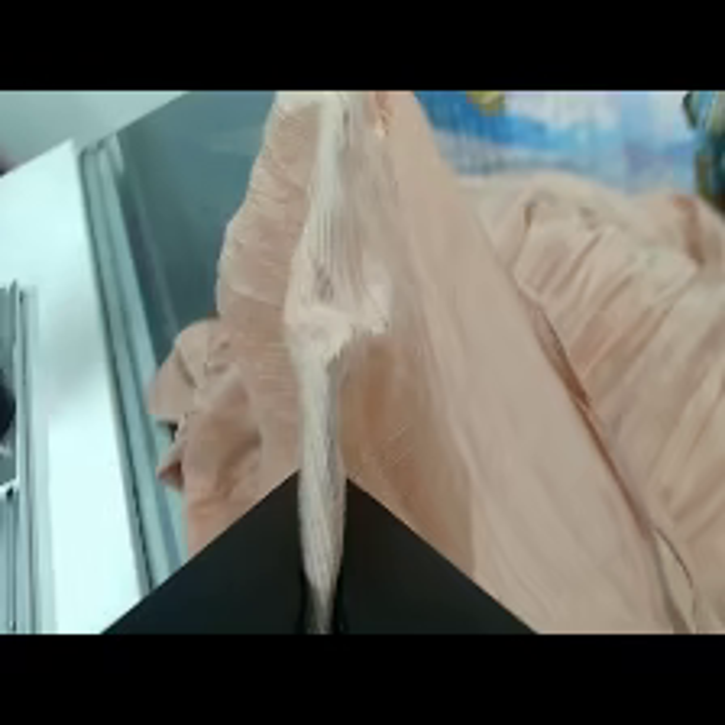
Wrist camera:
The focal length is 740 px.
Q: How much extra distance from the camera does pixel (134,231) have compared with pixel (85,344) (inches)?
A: 4.5 inches
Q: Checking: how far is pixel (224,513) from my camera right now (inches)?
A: 18.1 inches
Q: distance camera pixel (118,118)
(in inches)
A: 44.2 inches
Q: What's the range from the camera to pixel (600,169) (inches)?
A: 24.1 inches
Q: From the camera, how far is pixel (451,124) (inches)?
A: 29.0 inches
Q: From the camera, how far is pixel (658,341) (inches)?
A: 16.9 inches
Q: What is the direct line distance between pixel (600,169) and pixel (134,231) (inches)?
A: 19.4 inches
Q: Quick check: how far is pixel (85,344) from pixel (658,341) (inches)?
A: 20.3 inches
